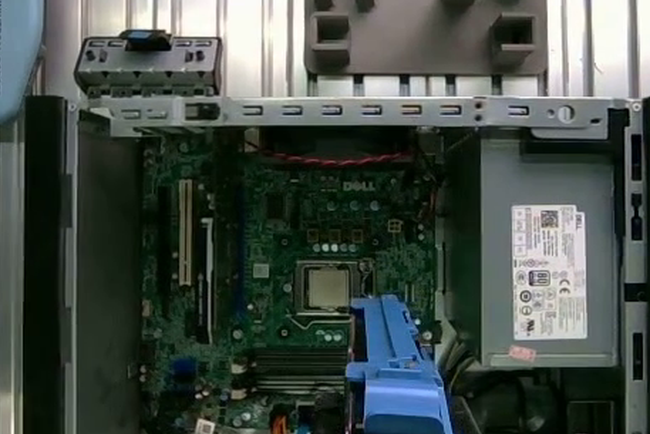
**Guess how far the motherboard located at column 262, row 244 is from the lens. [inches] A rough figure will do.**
Roughly 18 inches.

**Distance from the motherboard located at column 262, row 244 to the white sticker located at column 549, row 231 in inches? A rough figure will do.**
About 9 inches apart.

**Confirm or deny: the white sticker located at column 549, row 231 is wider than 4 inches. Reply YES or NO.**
NO.

